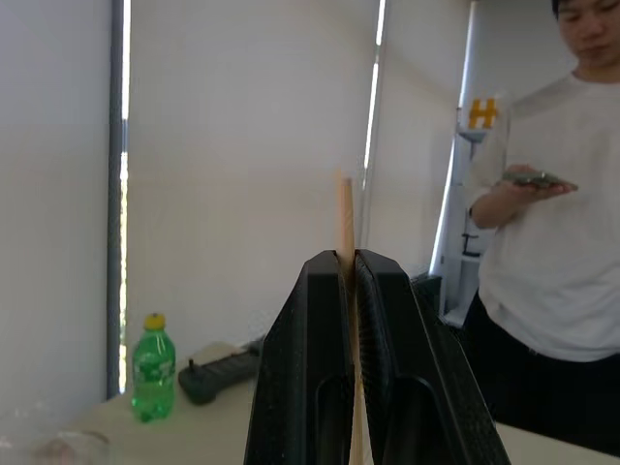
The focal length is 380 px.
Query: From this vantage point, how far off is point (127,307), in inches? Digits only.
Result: 40.0
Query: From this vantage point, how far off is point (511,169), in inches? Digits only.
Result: 33.6
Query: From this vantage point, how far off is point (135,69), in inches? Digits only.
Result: 36.2
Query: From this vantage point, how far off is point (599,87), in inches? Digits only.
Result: 34.6
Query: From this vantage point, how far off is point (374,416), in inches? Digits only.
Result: 2.7
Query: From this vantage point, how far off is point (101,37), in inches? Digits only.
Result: 32.4
